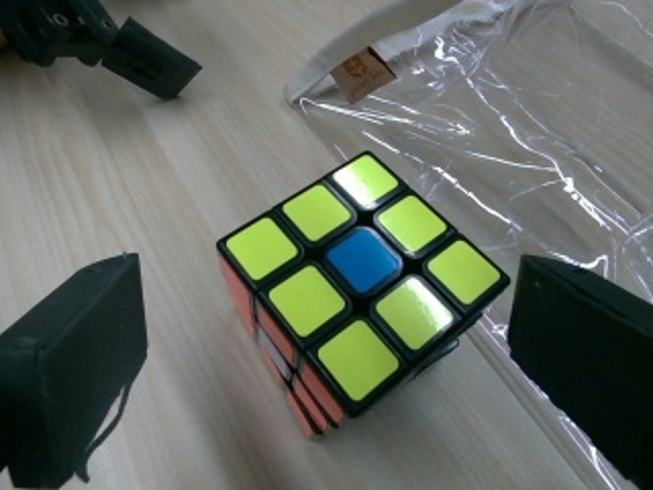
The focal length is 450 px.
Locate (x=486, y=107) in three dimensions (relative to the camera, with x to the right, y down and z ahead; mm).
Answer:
(81, -71, 234)

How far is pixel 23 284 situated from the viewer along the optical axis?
0.163 m

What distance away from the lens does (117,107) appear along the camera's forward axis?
214 millimetres

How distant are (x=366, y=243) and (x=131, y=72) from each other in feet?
0.479

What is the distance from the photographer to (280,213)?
0.404 feet

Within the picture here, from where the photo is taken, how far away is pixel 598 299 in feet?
0.257

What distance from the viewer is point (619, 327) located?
73 millimetres

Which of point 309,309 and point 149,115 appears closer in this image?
point 309,309

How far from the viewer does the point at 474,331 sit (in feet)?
0.565

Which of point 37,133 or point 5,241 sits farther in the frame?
point 37,133

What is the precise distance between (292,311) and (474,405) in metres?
0.087

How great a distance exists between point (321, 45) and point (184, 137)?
0.322ft

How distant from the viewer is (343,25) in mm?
260

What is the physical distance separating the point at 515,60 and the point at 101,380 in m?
0.265

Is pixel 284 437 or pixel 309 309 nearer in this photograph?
pixel 309 309

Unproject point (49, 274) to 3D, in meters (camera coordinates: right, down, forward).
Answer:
(-0.110, 0.012, 0.166)

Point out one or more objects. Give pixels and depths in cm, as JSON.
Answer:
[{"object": "cube", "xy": [356, 280], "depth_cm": 11.5}]

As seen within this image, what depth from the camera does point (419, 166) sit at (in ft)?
0.694
